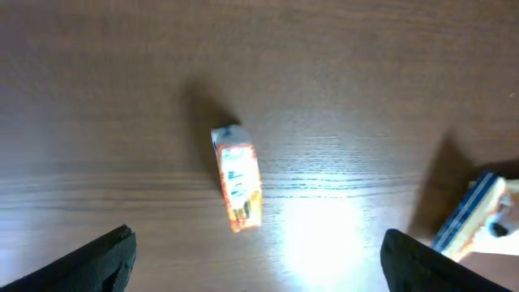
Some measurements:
How long is the snack bag @ (237, 158)? (Unit: centimeters) Digits only. 8.5
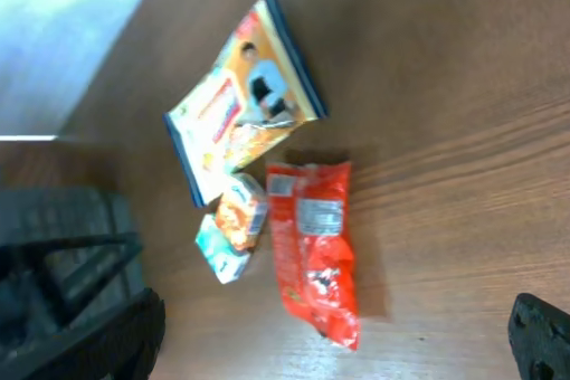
How long is the orange pack @ (307, 188)? (Unit: centimeters) Digits only. 16.3
